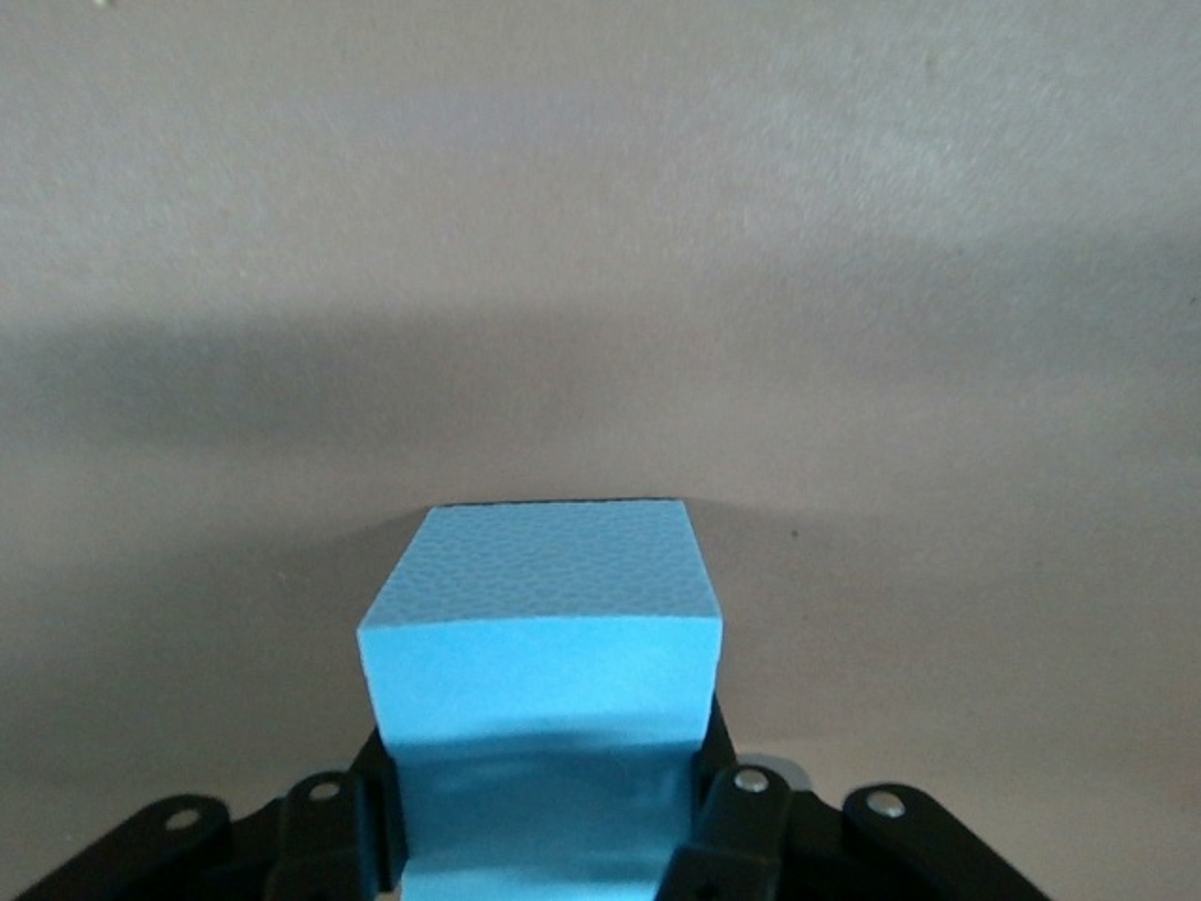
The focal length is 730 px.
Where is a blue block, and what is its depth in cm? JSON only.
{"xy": [539, 639], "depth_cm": 11.9}
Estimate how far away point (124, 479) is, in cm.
17.3
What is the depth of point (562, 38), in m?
0.151
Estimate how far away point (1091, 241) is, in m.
0.162
